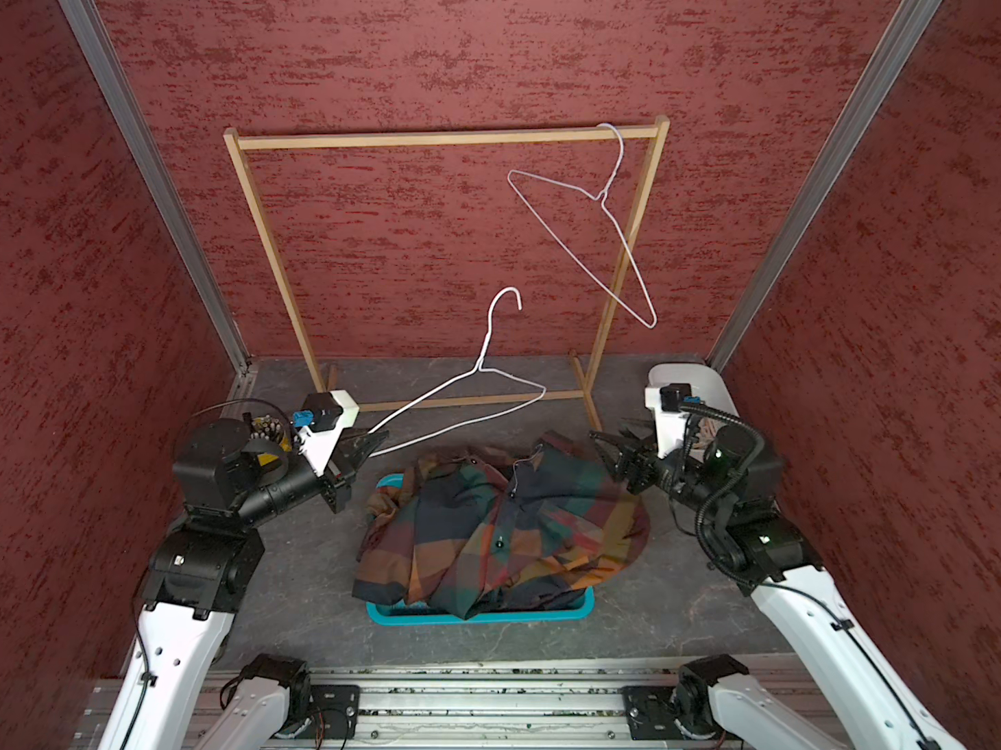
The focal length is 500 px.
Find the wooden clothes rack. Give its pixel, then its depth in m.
(242, 140), 0.673 m
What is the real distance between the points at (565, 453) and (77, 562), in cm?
75.1
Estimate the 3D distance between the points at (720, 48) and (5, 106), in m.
0.98
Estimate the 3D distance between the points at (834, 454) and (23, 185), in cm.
131.4
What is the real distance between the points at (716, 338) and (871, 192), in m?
0.44
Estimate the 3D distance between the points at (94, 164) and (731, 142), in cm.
104.6
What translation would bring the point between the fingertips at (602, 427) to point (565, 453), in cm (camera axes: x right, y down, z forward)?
-3.8, 4.4, 7.1
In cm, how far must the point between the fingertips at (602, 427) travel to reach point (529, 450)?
14.0
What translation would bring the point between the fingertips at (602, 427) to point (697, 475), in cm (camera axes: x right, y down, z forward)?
8.2, 5.3, -11.6
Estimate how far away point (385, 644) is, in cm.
82.2
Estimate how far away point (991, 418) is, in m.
0.63
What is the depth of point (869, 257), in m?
0.81
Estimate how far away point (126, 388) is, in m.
0.84
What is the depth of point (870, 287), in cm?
81.3
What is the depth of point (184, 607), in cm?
43.0
